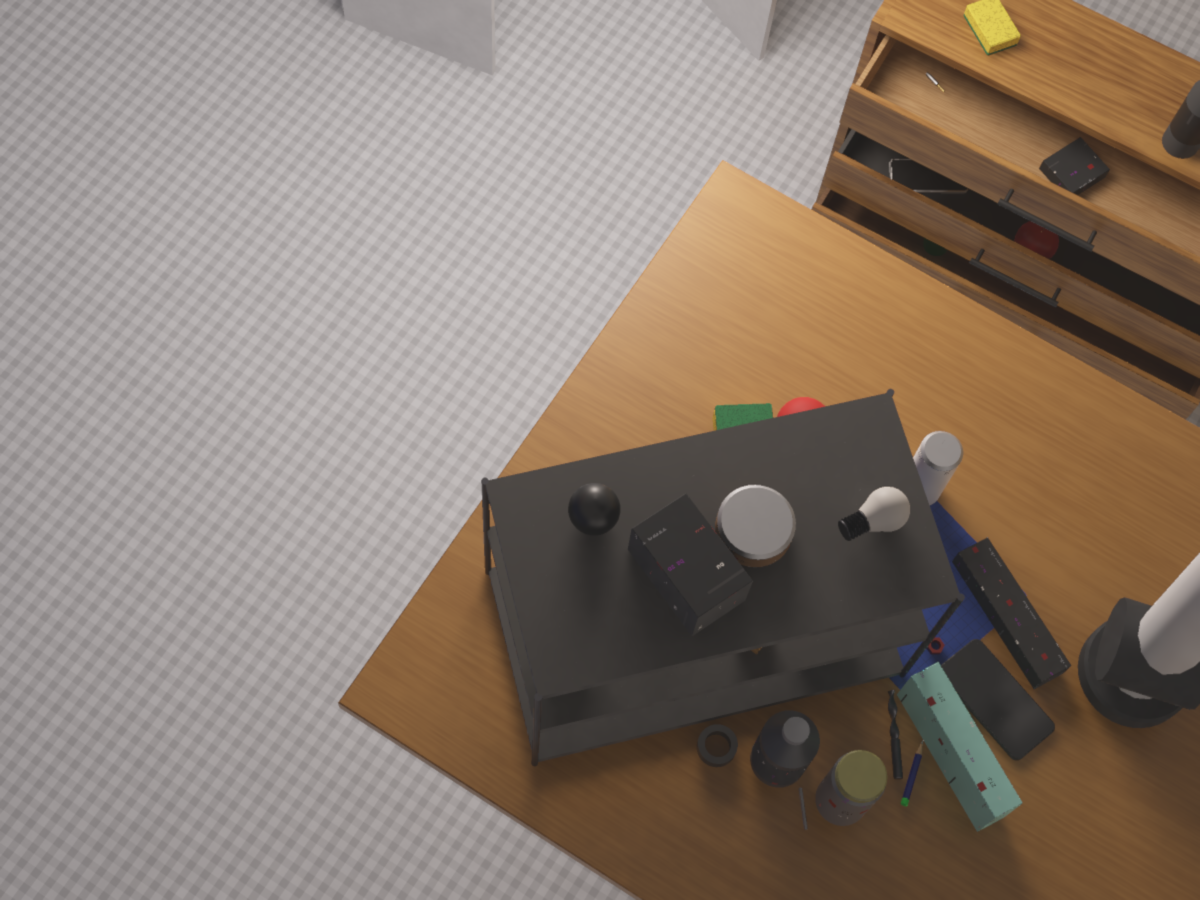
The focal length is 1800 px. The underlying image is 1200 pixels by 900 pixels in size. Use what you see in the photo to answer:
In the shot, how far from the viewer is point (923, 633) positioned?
209.6cm

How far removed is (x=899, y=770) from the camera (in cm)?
219.0

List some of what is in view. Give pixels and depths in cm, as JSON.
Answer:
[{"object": "box", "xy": [958, 747], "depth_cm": 212.5}, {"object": "can", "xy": [756, 525], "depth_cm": 193.8}]

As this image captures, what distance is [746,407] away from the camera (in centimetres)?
233.8

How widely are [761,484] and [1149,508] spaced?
64.5cm

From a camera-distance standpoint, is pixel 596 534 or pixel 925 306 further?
pixel 925 306

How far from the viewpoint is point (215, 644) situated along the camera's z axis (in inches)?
124.69

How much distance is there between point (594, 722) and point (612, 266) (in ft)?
4.810

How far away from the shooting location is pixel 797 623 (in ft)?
6.348

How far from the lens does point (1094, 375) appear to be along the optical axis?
7.935 ft

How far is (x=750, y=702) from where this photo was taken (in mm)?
2210

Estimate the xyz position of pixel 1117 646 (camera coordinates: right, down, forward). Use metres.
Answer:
(0.612, 0.232, 2.133)

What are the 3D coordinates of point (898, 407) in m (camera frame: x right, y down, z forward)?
(0.395, -0.056, 2.387)

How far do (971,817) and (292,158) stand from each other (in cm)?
200.5

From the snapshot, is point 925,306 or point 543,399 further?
point 543,399

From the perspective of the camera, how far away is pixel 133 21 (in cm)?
364.9

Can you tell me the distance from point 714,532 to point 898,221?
149.1cm

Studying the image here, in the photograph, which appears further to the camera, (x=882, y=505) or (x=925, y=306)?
(x=925, y=306)
